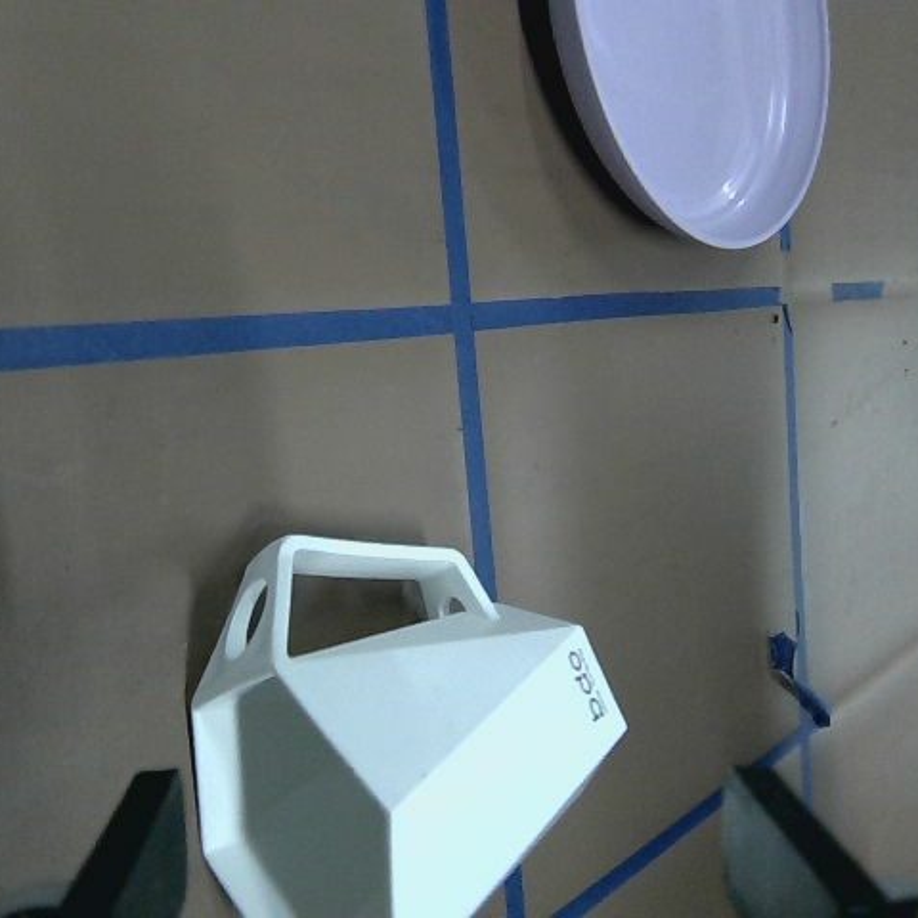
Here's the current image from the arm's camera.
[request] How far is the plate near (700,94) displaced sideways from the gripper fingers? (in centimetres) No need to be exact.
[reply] 12 cm to the right
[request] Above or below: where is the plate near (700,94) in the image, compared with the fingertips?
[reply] above
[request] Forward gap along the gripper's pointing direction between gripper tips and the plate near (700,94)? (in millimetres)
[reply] 249 mm
